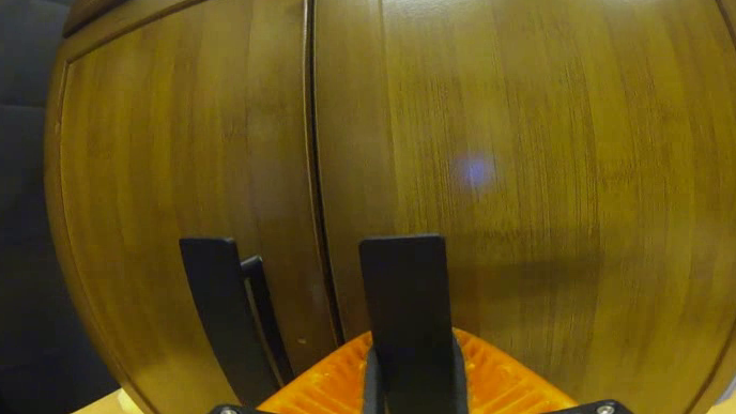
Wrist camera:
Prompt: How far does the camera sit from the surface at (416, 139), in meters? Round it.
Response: About 0.14 meters from the camera.

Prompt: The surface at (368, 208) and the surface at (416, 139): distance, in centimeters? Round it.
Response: Just about 4 centimeters.

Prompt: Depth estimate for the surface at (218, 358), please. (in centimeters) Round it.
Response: Looks like 13 centimeters.

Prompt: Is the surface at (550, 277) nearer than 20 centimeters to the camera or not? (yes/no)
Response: yes

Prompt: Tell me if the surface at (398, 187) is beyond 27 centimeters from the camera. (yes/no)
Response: no

